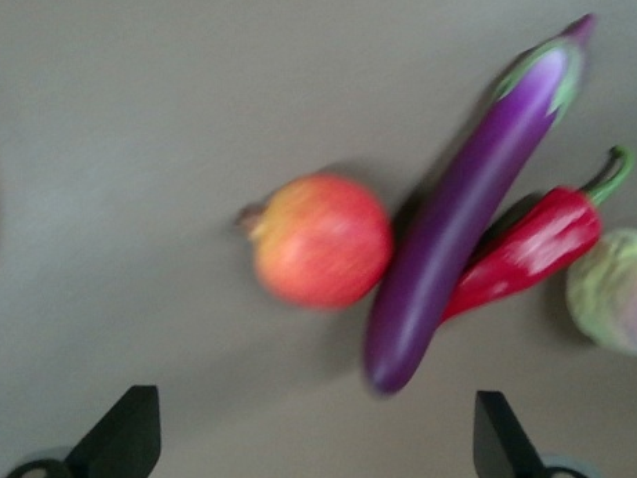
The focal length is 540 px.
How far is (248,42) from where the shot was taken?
0.319 metres

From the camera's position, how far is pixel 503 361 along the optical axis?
36.0 centimetres

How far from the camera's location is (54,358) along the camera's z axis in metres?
0.364

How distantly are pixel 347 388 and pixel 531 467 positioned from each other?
259mm

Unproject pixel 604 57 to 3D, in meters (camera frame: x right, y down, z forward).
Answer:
(0.177, -0.113, 0.316)

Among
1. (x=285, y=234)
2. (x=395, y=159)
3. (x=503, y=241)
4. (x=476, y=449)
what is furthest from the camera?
(x=395, y=159)

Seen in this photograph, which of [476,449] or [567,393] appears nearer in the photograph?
[476,449]

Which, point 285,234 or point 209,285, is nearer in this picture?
point 285,234

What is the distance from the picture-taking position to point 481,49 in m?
0.317

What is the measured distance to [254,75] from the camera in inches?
12.74

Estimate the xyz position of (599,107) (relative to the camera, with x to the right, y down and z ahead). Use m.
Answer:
(0.177, -0.083, 0.323)

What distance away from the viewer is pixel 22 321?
1.177 ft

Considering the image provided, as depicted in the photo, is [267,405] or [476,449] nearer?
[476,449]

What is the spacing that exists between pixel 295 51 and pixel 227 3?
48 millimetres

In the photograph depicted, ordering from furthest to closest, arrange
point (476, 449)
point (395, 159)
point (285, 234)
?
point (395, 159) > point (285, 234) > point (476, 449)

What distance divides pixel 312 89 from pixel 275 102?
0.024m

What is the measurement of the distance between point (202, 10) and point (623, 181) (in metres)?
0.284

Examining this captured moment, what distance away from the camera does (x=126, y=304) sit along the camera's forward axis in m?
0.356

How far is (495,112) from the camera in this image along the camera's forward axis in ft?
0.971

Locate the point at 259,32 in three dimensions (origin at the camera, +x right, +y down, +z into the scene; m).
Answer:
(-0.035, -0.124, 0.318)

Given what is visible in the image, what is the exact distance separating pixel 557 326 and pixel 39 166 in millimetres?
349

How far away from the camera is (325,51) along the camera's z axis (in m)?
0.320

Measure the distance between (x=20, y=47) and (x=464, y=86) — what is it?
268 millimetres
